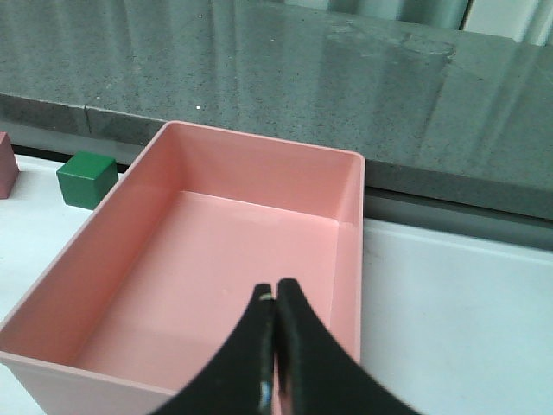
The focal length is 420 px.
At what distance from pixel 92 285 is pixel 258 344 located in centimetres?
34.4

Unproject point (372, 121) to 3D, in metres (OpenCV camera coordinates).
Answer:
(0.136, -0.104, 0.584)

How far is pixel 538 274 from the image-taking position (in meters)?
0.521

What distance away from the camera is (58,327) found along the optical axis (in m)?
0.339

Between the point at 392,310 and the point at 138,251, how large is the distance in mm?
281

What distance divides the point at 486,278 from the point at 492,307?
0.043m

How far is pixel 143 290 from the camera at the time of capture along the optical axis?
16.94 inches

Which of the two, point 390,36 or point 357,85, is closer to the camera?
point 357,85

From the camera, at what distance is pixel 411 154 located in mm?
525

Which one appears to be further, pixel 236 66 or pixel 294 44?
pixel 294 44

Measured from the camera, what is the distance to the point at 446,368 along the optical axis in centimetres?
40.8

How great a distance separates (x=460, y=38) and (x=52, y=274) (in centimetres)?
93.9

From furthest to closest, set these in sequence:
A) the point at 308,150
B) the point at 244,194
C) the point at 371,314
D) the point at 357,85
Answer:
the point at 357,85
the point at 244,194
the point at 308,150
the point at 371,314

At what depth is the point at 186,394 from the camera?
66 mm

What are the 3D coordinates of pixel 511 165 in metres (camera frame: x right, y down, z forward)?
(0.294, -0.039, 0.530)

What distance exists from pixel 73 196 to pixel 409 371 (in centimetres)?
42.2

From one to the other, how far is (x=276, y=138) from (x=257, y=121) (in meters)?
0.061

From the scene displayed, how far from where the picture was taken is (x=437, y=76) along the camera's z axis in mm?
744

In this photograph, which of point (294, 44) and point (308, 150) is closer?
point (308, 150)

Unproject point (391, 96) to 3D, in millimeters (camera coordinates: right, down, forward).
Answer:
(181, -155, 656)

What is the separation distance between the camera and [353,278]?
0.364 meters

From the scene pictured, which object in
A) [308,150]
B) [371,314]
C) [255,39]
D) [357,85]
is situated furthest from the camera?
[255,39]

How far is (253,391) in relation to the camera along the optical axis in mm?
67
